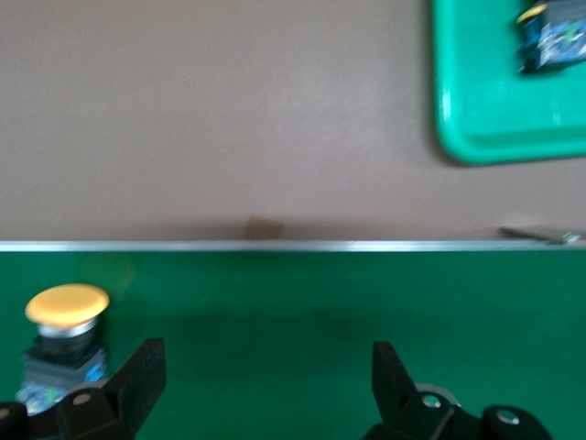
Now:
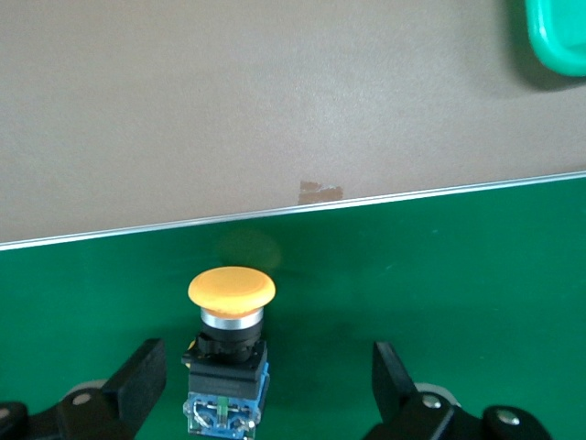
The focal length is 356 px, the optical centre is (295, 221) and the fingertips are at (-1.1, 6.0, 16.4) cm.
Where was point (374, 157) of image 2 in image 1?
[311, 204]
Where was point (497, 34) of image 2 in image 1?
[419, 115]
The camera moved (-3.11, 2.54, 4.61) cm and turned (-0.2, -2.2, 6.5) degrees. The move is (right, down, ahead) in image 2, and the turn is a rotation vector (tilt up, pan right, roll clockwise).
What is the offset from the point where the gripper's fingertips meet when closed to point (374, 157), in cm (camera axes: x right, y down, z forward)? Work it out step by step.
Same point in image 1: (311, 204)
Lens distortion: small
Without the rotation = (311, 204) rotated by (0.2, 2.2, -6.5) degrees = (323, 200)
Shift in x = 323 − 374 = -51 px
Pixels from centre = 323 − 295 = 28 px
Depth = (focal length × move right − pixels from centre × move ahead) / shift = (356 × (-3.11) − 28 × 4.61) / (-51) = (-1107.16 − 129.08) / (-51) = -1236.24 / (-51) = 24.2 cm
Right of the camera = (x − centre x) × depth / focal length = (374 − 295) × 24.2 / 356 = 5.4 cm
Down from the camera = (y − centre y) × depth / focal length = (157 − 221) × 24.2 / 356 = -4.4 cm
From the fingertips = (right, down, depth) − fingertips = (5.4, -4.4, 24.2) − (-1.1, 6.0, 16.4) = (6.5, -10.4, 7.8) cm
Between the fingers? no
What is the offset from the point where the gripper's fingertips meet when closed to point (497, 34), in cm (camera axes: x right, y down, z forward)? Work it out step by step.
Same point in image 1: (419, 115)
Lens distortion: small
Without the rotation = (419, 115) rotated by (0.2, 2.2, -6.5) degrees = (422, 98)
Shift in x = 422 − 497 = -75 px
Pixels from centre = 422 − 295 = 127 px
Depth = (focal length × move right − pixels from centre × move ahead) / shift = (356 × (-3.11) − 127 × 4.61) / (-75) = (-1107.16 − 585.47) / (-75) = -1692.63 / (-75) = 22.6 cm
Right of the camera ≈ 13.0 cm
Down from the camera ≈ -12.0 cm
From the fingertips = (right, down, depth) − fingertips = (13.0, -12.0, 22.6) − (-1.1, 6.0, 16.4) = (14.1, -18.0, 6.2) cm
Between the fingers? no
